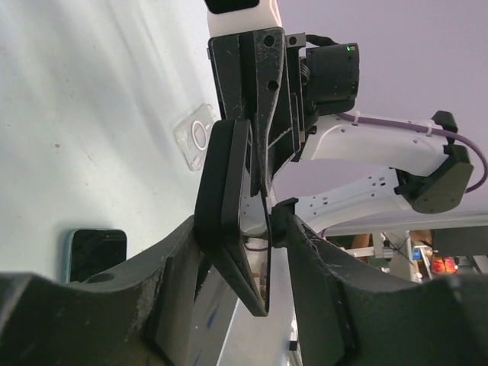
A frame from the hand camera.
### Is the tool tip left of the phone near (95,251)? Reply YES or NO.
NO

